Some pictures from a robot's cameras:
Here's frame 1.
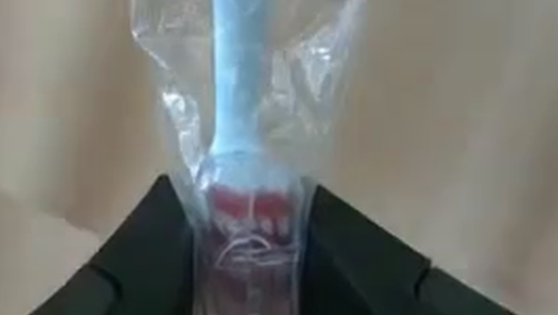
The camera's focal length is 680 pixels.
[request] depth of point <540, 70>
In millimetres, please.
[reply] 156mm
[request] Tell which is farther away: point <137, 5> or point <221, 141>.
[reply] point <137, 5>
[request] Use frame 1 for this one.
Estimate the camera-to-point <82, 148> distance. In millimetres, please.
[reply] 176mm
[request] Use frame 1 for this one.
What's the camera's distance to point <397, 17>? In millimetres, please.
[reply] 157mm
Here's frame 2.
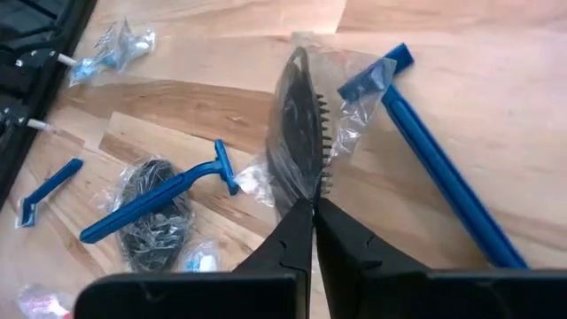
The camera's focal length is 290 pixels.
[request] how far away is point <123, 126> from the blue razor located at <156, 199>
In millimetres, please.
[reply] 151mm
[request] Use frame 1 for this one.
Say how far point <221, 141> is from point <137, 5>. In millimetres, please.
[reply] 82mm
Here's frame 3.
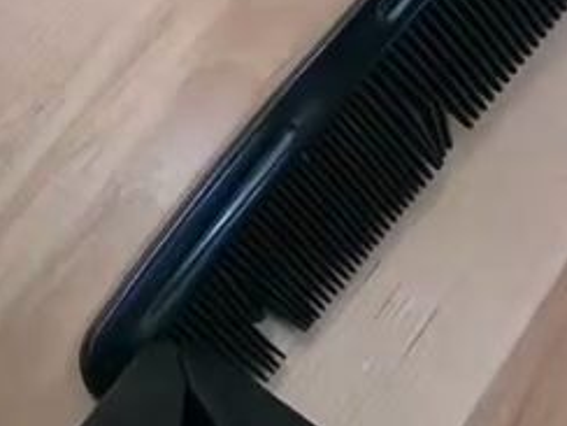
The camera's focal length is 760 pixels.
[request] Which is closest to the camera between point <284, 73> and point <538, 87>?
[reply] point <284, 73>
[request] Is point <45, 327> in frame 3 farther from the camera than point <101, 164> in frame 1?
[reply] no
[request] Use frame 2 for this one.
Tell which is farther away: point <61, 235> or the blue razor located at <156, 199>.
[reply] point <61, 235>
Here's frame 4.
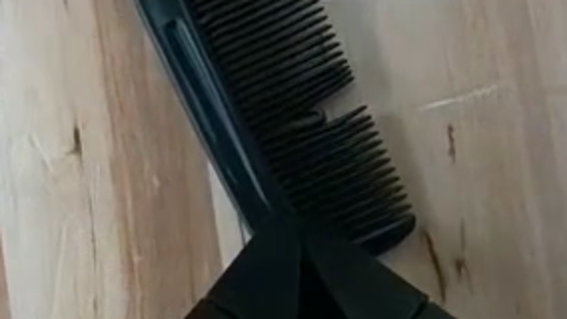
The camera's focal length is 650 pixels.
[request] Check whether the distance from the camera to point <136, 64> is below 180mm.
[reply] yes
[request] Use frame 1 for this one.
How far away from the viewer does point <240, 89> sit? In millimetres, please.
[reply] 92mm
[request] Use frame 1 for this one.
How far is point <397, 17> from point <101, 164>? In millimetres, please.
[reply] 83mm
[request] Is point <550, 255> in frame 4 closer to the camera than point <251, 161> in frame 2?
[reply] yes
